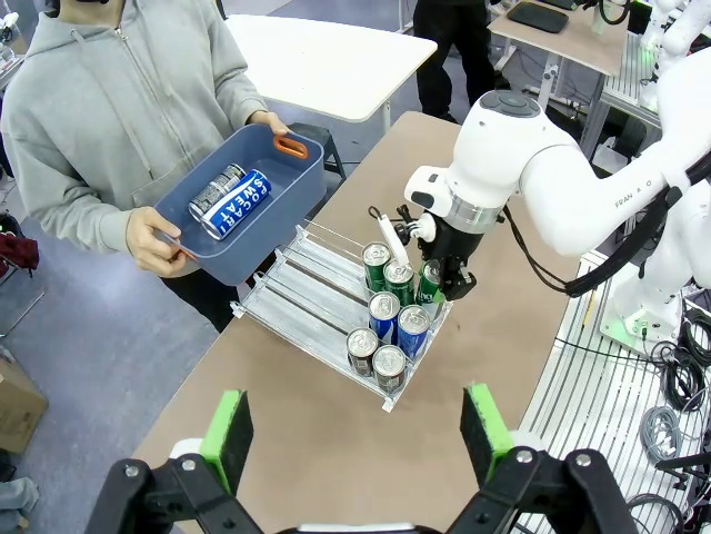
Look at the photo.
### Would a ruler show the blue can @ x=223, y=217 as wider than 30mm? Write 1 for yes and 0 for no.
1

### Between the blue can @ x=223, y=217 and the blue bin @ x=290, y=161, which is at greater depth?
the blue bin

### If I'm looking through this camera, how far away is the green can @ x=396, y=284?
666mm

